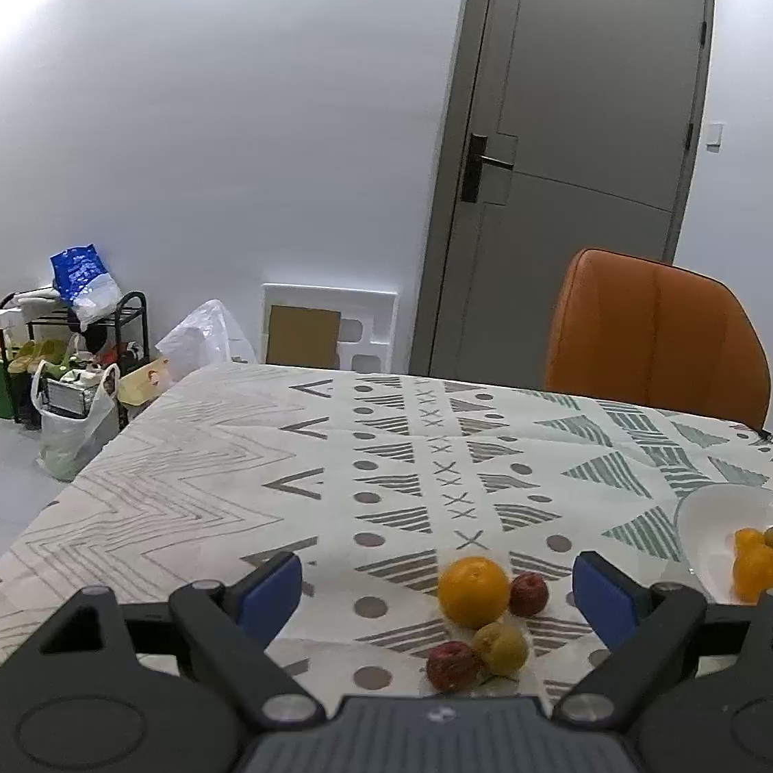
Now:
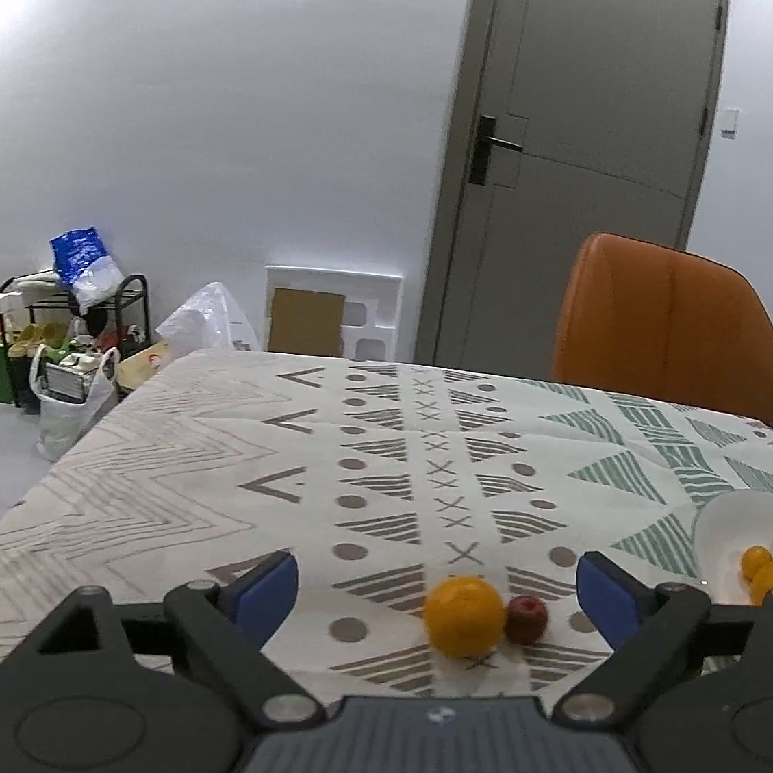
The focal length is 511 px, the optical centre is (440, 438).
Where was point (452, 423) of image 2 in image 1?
[454, 429]
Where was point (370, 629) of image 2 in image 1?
[389, 606]
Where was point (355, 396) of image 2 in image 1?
[363, 405]
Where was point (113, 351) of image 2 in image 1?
[113, 367]
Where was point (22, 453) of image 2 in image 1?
[23, 468]
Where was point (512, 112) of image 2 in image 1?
[502, 131]
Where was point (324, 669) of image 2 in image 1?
[350, 641]
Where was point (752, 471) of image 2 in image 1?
[734, 469]
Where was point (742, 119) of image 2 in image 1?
[726, 132]
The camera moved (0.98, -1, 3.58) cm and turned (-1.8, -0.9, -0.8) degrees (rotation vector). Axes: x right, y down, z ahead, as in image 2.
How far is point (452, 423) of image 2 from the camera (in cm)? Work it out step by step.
Match in image 1: (454, 429)
Lens distortion: small
Without the rotation = (454, 429) rotated by (1.8, 0.9, 0.8) degrees = (462, 413)
Parallax in x = 462 - 452 = 10 px
Pixels from centre = 462 - 440 = 22 px
Depth = (focal length · move right - pixels from centre · move ahead) / parallax = (511 · 0.98 - 22 · 3.58) / 10 = (500.78 - 78.76) / 10 = 422.02 / 10 = 42.2 cm
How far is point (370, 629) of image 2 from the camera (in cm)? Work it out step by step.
Match in image 1: (389, 606)
Lens distortion: too large to triangulate
Depth ≈ 23.4 cm
